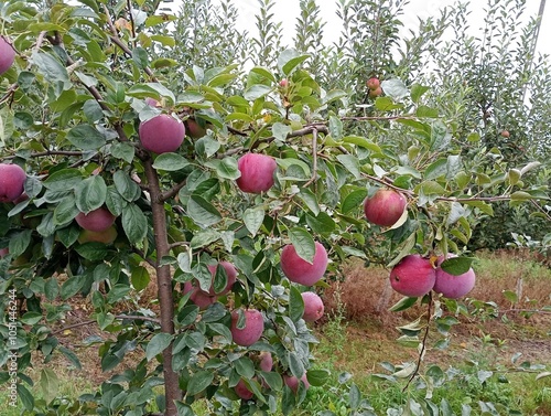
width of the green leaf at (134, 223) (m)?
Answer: I'd put it at 0.043 metres.
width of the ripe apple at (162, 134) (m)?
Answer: I'd put it at 0.076 metres.
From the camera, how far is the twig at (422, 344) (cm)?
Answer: 144.0 centimetres, roughly.
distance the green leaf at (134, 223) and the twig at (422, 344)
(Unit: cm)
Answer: They're about 57.9 centimetres apart.
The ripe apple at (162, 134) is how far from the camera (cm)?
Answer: Approximately 131.3 centimetres.
